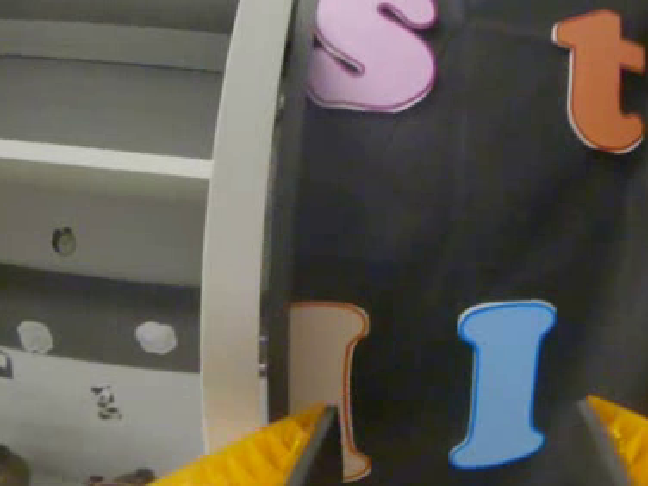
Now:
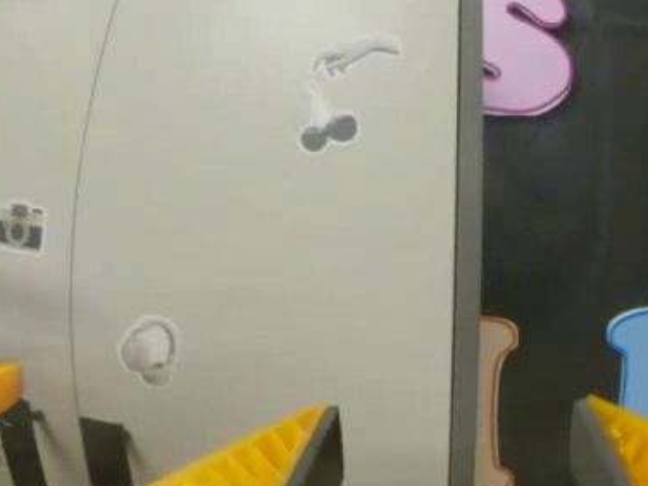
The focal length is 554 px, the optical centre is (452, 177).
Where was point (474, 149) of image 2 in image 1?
[294, 138]
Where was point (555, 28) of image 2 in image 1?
[423, 29]
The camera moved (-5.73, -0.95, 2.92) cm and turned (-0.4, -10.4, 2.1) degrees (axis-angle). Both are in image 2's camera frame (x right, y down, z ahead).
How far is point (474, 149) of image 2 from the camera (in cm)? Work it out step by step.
Match in image 1: (294, 138)
Lens distortion: too large to triangulate
Depth by eye ≈ 36.3 cm
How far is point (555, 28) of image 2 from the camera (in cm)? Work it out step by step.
Match in image 1: (423, 29)
Lens distortion: too large to triangulate
Depth by eye ≈ 74.7 cm
